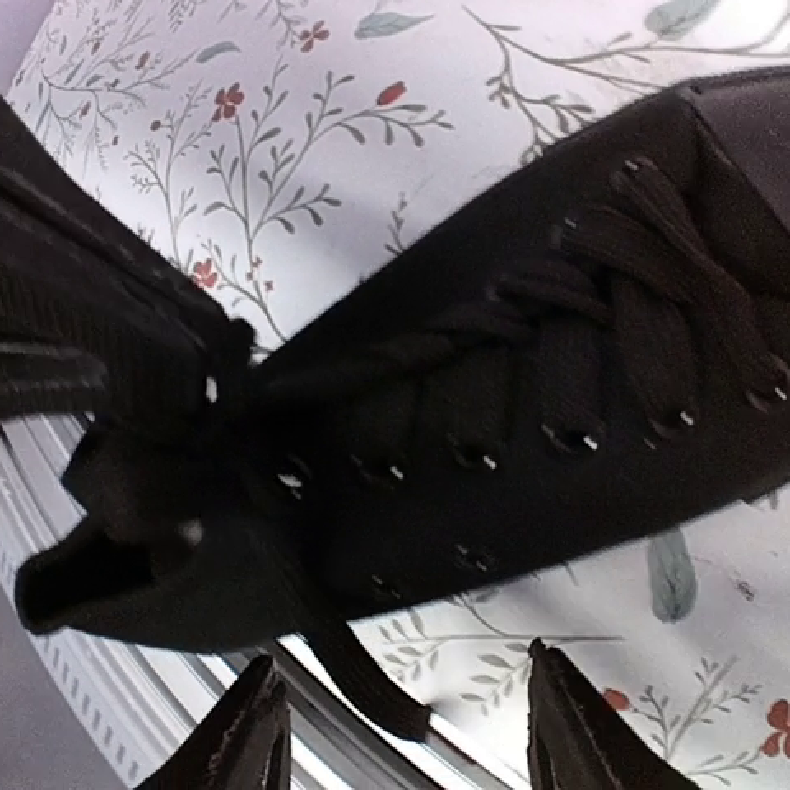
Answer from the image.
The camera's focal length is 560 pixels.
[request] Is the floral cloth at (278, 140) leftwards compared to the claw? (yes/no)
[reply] yes
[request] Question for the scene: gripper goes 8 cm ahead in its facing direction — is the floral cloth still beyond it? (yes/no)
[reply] yes
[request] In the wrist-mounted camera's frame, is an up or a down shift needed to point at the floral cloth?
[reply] up
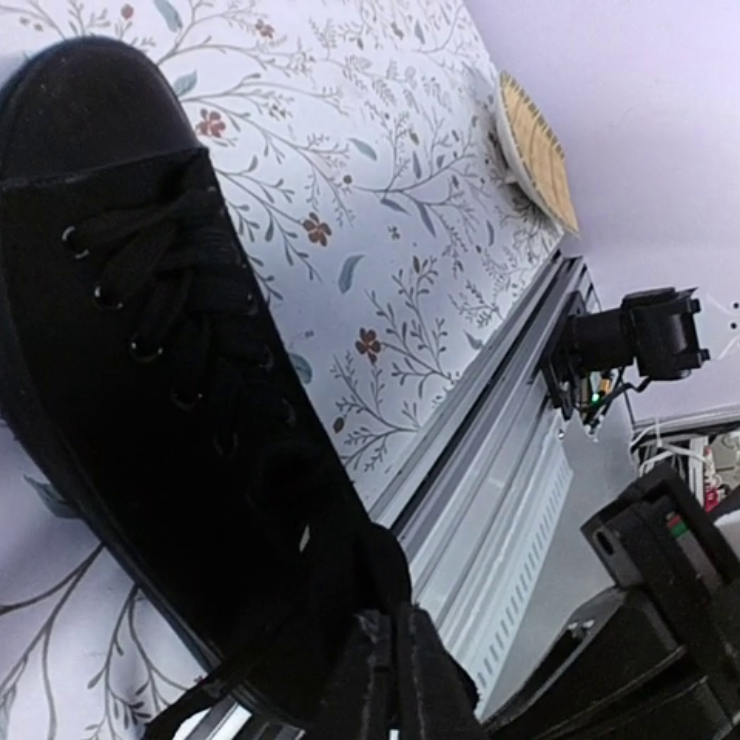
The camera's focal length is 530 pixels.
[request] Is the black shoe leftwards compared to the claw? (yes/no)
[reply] yes
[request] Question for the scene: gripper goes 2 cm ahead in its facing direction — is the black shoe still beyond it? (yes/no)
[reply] yes
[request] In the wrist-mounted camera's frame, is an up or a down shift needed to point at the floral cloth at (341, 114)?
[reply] up
